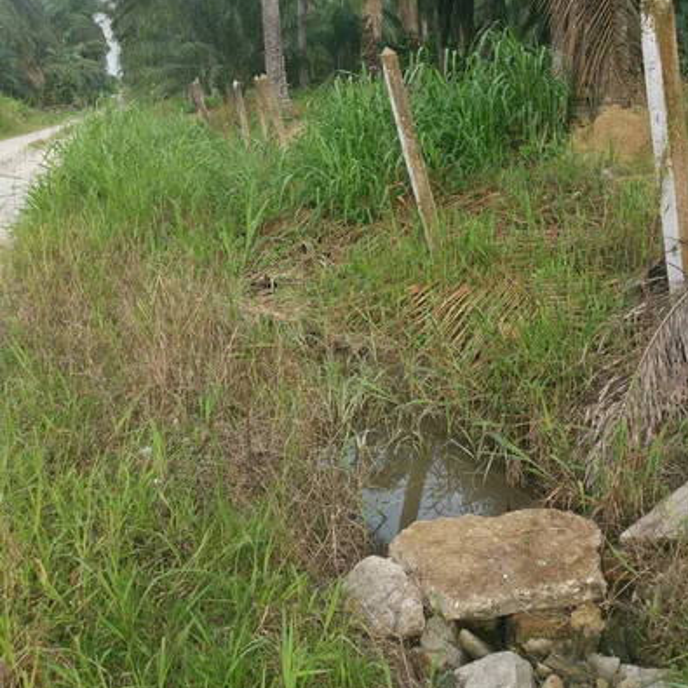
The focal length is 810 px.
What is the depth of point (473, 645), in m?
2.301
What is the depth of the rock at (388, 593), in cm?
229.7
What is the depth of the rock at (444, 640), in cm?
225.2
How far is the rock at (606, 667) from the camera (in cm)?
216.2
